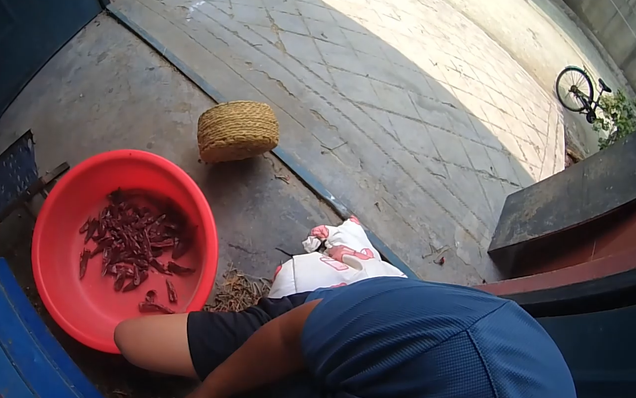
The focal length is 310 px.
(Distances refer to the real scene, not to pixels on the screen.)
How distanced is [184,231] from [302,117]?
667 millimetres

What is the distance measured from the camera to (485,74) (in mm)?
2177

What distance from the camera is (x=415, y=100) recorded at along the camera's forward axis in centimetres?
155.1

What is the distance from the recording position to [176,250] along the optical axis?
969 millimetres

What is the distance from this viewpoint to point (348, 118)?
131.6 centimetres

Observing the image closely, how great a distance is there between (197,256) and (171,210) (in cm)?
19.5

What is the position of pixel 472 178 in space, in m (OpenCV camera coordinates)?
(0.821, -0.097, 1.449)

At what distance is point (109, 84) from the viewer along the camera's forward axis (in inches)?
45.99

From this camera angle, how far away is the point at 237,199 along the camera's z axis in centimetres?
109.4

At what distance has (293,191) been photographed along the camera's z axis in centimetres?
113.8

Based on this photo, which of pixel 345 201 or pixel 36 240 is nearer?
pixel 36 240

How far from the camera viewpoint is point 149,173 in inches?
35.02

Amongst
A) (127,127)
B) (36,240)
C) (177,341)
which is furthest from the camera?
(127,127)

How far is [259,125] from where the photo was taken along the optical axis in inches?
36.11

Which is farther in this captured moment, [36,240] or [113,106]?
[113,106]

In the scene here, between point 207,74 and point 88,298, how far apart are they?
1067mm

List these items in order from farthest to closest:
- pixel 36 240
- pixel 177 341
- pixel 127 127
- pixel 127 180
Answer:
pixel 127 127, pixel 127 180, pixel 36 240, pixel 177 341

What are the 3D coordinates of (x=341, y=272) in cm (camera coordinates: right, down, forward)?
(5.5, 16.0, 65.1)

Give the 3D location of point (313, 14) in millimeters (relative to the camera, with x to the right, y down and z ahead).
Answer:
(16, -1172, 1691)

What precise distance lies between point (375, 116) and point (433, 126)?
15.01 inches

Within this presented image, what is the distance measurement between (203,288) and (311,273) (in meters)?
0.353

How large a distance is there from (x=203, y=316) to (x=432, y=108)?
5.164 feet
